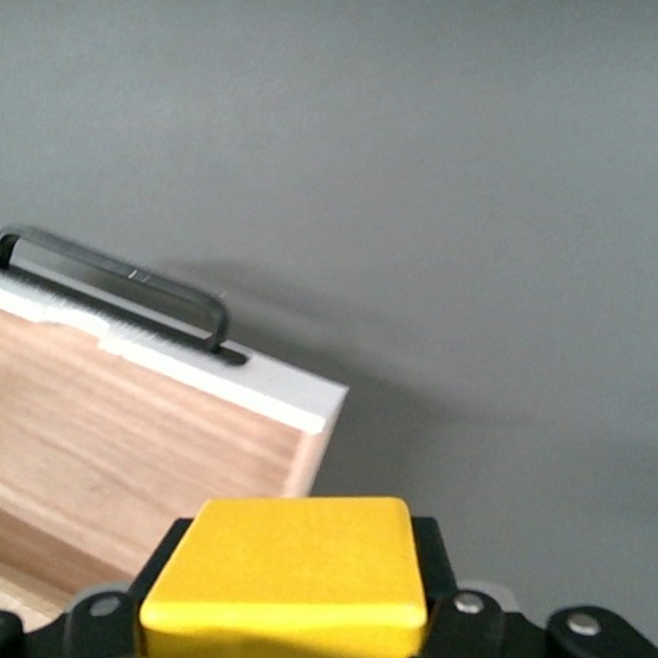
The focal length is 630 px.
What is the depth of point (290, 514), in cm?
13.6
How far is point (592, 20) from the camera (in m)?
0.432
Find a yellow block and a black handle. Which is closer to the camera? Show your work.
Yellow block: at (283, 613), depth ≈ 10.1 cm
Black handle: at (47, 240), depth ≈ 39.7 cm
Comparison: 10.1 < 39.7
Closer: yellow block
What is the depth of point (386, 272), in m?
0.497
